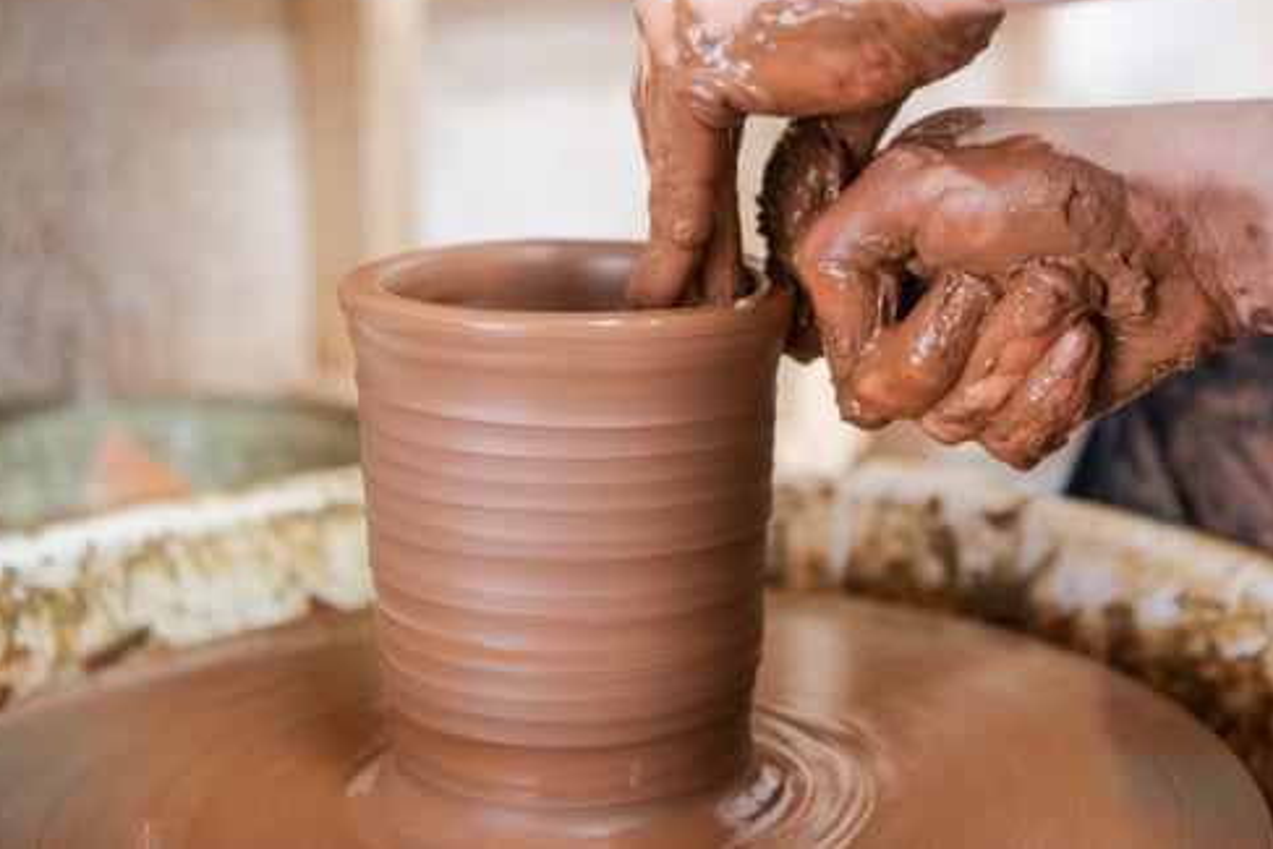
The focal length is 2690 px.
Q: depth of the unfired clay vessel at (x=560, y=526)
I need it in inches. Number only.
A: 30.1
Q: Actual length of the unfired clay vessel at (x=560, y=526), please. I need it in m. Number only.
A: 0.168
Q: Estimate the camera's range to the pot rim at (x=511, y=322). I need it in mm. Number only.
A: 747
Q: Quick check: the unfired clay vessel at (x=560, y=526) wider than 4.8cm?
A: yes
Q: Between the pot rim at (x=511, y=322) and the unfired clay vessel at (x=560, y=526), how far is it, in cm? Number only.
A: 6.1
